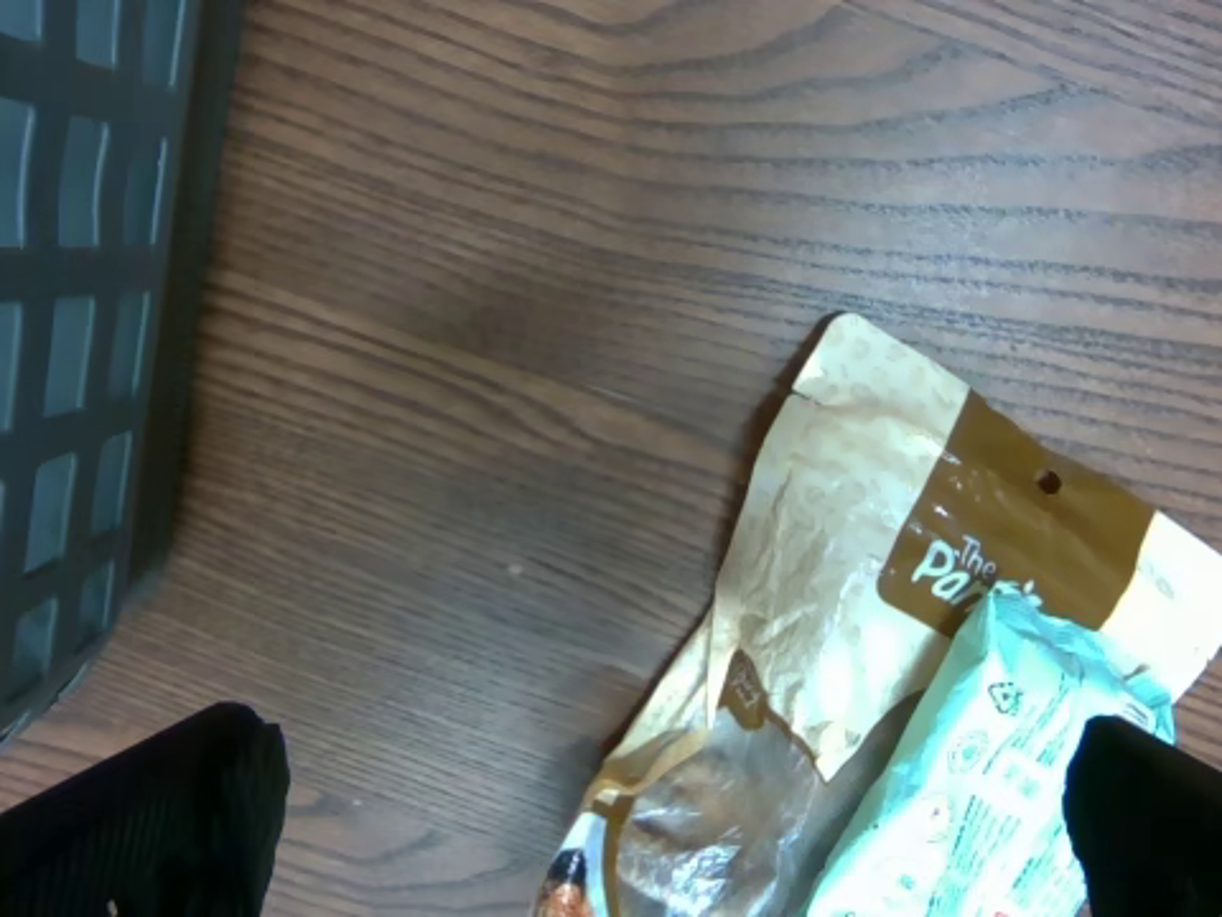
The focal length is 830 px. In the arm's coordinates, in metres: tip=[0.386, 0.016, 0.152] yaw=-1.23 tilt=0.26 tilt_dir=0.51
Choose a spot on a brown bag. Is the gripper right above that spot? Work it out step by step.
Brown bag: at (866, 548)
Spot straight below the gripper: (685, 471)
Gap right in the image ≈ 0.048 m
Gap up in the image ≈ -0.013 m
Image right, in the arm's axes = (cos(yaw), sin(yaw)) = (cos(-1.23), sin(-1.23)) = (0.334, -0.942)
Image up, in the arm's axes = (-sin(yaw), cos(yaw)) = (0.942, 0.334)
Move = gap right · image right + gap up · image up = 0.048 · (0.334, -0.942) + (-0.013) · (0.942, 0.334) = (0.004, -0.050) m
New position = tip + move = (0.386, 0.016) + (0.004, -0.050) = (0.390, -0.034) m
Distance to move = √(0.004² + (-0.050)²) = 0.050 m
Lined up (within 0.02 m)? 0.050 ≥ 0.02, so no
